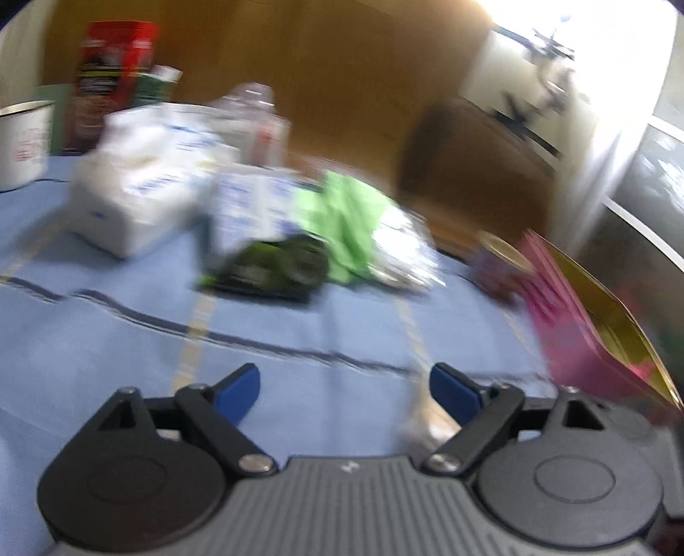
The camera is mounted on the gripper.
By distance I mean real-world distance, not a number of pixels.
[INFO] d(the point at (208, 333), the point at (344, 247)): 14.2 cm.
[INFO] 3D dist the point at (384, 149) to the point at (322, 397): 45.9 cm.
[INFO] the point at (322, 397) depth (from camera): 16.6 cm.
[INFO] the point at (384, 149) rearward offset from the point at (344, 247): 23.3 cm.
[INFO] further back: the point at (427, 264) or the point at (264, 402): The point at (427, 264).
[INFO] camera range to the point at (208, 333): 16.7 cm.
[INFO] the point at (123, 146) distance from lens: 16.1 cm.
